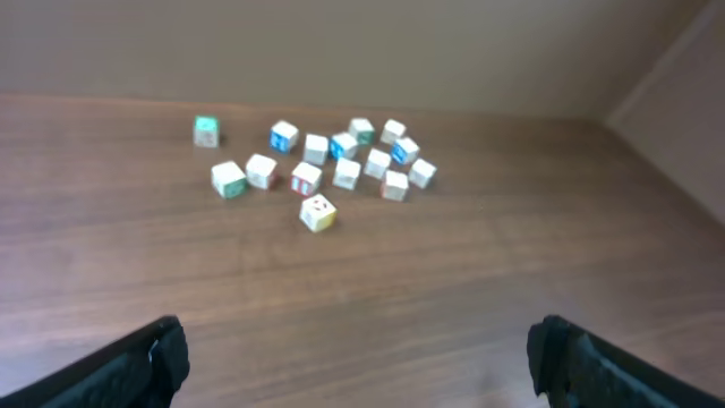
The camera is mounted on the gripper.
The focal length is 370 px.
Question: What distance is the soccer-ball cube near (318, 211) from the robot's fingertips?
Answer: roughly 35.9 cm

